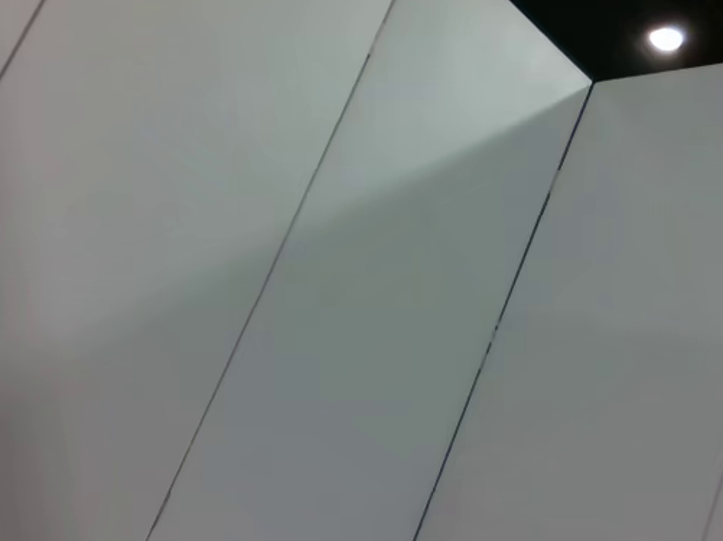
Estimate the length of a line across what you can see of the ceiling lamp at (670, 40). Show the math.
Real span ≈ 14.3 cm
Edge pixels: (647, 40), (686, 40)
Apparent span = 686 − 647 = 39 px
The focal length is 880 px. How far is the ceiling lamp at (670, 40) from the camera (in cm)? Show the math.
Distance = focal length × real span / apparent span = 880 × 14.3 / 39 = 322.7 cm
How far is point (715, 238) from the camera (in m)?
1.092
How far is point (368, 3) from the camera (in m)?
1.116
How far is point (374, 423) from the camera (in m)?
1.149
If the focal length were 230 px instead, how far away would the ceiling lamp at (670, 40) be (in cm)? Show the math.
Distance = focal length × real span / apparent span = 230 × 14.3 / 39 = 84.3 cm
